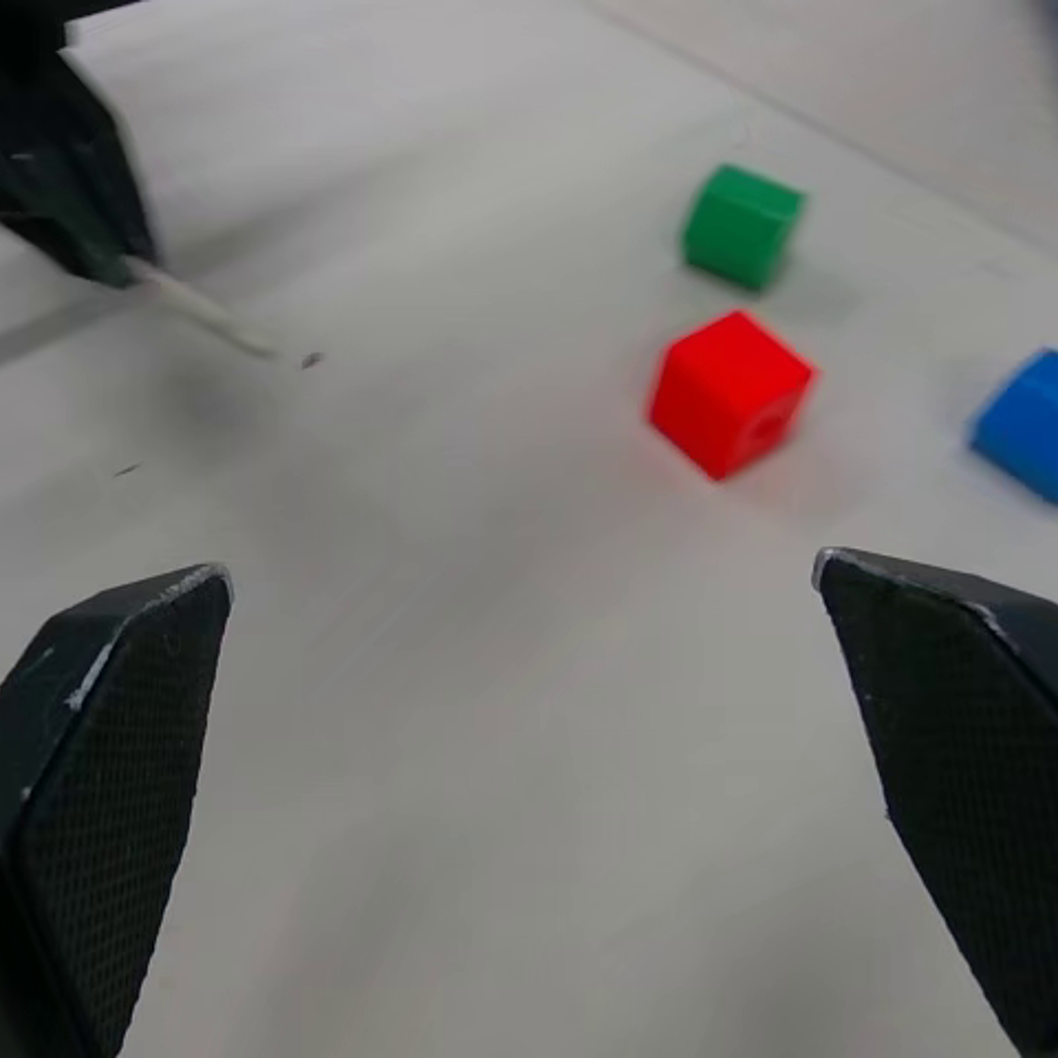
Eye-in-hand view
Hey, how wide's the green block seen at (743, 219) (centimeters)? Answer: roughly 3.0 cm
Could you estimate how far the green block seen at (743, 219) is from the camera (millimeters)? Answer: roughly 265 mm
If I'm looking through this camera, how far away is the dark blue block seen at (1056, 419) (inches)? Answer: roughly 8.6 in
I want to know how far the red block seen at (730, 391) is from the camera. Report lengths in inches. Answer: roughly 8.6 in
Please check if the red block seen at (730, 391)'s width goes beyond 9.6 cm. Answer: no
